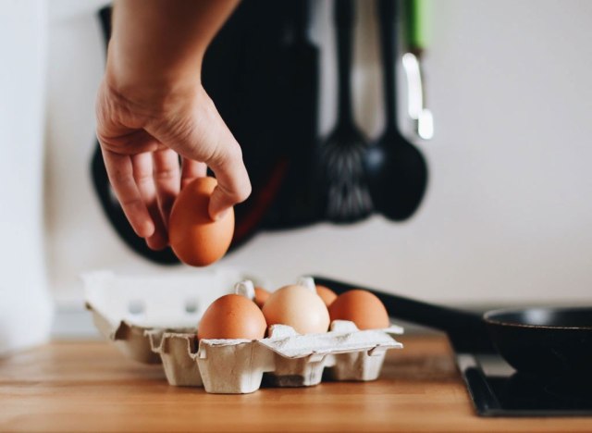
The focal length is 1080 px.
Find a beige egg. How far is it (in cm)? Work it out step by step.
Location: (297, 310)
Edges: (266, 301), (328, 319)
Size in pixels = sqrt((328 - 266)^2 + (319 - 301)^2) = 65 px
Real size: about 4.2 cm
Distance = focal length * real size / size in pixels = 1080 * 4.2 / 65 = 69.8 cm
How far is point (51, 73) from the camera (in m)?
1.03
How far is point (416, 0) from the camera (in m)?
0.95
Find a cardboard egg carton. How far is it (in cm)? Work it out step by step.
Location: (251, 355)
Edges: (104, 333), (400, 347)
Size in pixels = sqrt((400 - 104)^2 + (347 - 333)^2) = 296 px
Real size: about 19.3 cm
Distance = focal length * real size / size in pixels = 1080 * 19.3 / 296 = 70.4 cm
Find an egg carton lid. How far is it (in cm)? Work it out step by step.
Location: (152, 304)
Edges: (92, 317), (263, 280)
Size in pixels = sqrt((263 - 92)^2 + (317 - 280)^2) = 175 px
Real size: about 14.9 cm
Distance = focal length * real size / size in pixels = 1080 * 14.9 / 175 = 92.0 cm
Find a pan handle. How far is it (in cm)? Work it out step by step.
Location: (428, 315)
Edges: (314, 275), (489, 340)
Size in pixels = sqrt((489 - 314)^2 + (340 - 275)^2) = 187 px
Real size: about 14.2 cm
Distance = focal length * real size / size in pixels = 1080 * 14.2 / 187 = 82.0 cm
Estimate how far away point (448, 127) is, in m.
0.96
